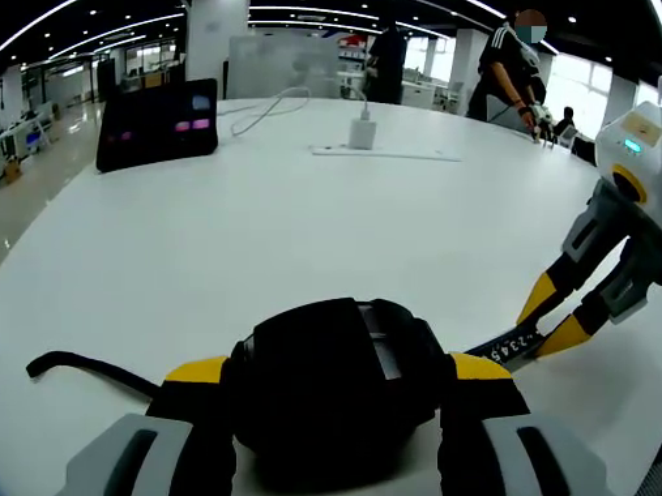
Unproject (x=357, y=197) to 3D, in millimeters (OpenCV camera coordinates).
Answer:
(31, -60, 327)

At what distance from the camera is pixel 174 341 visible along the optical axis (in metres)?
0.155

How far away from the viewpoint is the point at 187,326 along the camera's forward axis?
166mm

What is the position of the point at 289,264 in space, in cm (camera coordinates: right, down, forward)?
(-3.4, 1.4, 22.6)

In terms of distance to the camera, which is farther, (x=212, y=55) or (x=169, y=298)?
(x=212, y=55)

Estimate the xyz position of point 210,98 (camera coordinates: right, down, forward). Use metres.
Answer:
(-0.211, -0.253, 0.394)

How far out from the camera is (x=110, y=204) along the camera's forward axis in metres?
0.272

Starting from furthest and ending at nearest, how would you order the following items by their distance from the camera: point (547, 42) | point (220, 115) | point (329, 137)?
point (547, 42)
point (220, 115)
point (329, 137)

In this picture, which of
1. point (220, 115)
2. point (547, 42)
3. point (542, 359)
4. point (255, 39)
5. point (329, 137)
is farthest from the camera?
point (547, 42)

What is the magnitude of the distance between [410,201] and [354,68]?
5.104 meters

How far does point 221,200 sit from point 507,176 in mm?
532

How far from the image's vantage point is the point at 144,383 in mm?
112

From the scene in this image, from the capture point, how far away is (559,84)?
352.5 cm

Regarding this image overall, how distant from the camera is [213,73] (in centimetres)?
366.0

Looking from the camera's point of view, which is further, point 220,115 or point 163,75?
point 163,75

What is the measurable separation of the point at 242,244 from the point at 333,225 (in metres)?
0.092

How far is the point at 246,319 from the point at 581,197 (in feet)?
2.543

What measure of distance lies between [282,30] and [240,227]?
20.751ft

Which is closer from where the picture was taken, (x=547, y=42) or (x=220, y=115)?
(x=220, y=115)

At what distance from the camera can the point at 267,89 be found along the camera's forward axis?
0.951 metres

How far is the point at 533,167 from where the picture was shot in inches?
23.30

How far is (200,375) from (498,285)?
247 mm

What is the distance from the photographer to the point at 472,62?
4.337m
